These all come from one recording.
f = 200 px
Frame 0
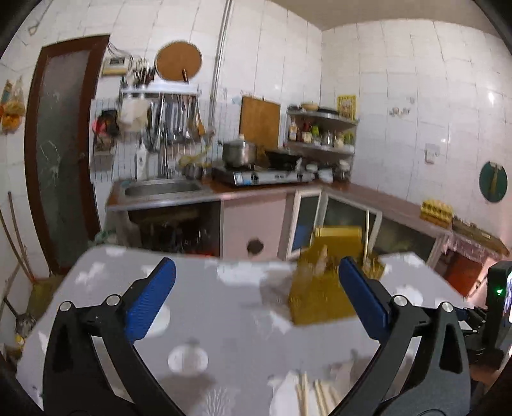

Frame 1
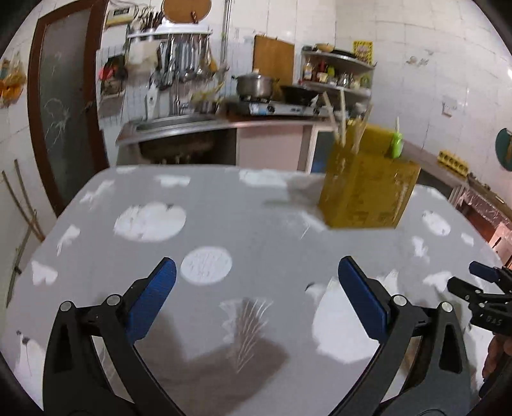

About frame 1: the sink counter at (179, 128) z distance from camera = 81.8 cm.
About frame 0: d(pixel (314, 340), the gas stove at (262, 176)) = 107.9 cm.
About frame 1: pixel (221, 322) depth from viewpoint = 16.4 cm.
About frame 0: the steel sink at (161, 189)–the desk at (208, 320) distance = 89.9 cm.
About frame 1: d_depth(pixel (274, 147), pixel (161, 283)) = 115.0 cm.
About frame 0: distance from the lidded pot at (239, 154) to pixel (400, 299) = 127.3 cm.
